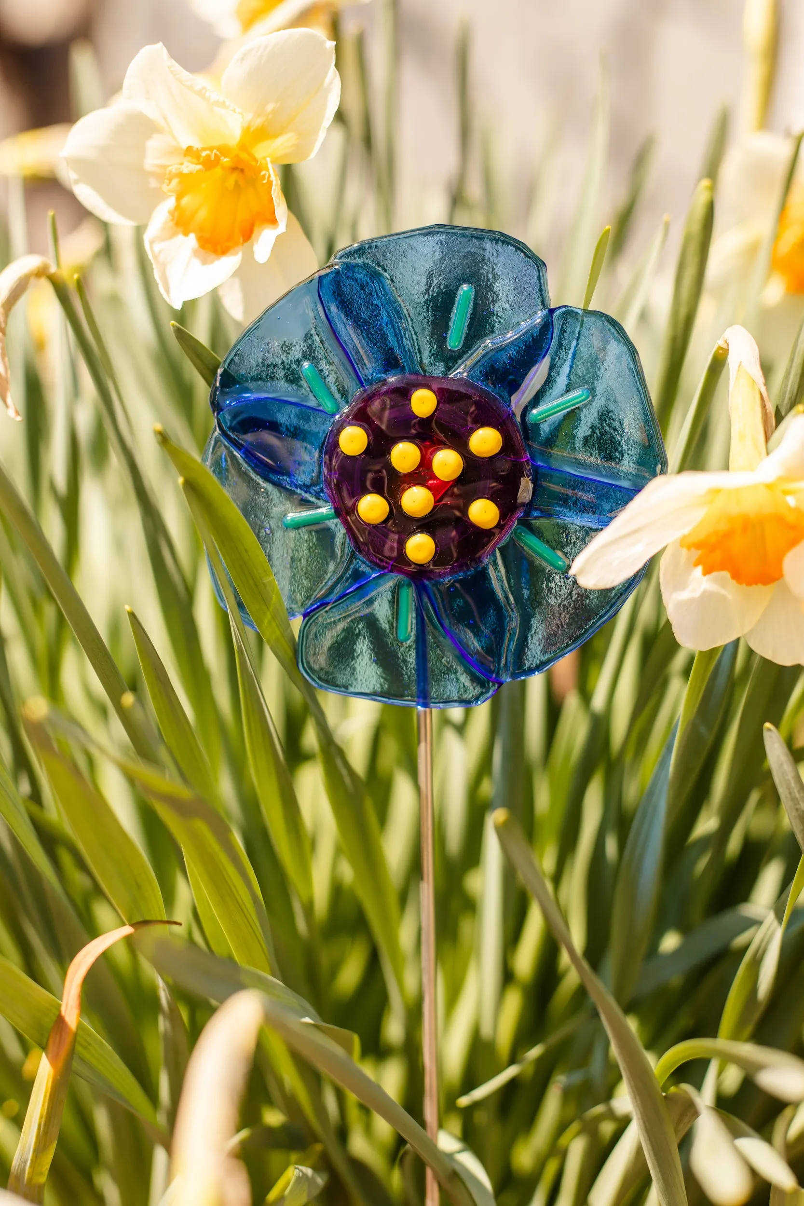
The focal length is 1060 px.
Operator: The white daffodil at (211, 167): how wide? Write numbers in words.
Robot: seven centimetres
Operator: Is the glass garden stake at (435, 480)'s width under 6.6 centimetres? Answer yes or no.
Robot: no
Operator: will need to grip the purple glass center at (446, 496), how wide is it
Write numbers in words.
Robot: five centimetres
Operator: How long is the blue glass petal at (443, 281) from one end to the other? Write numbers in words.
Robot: five centimetres
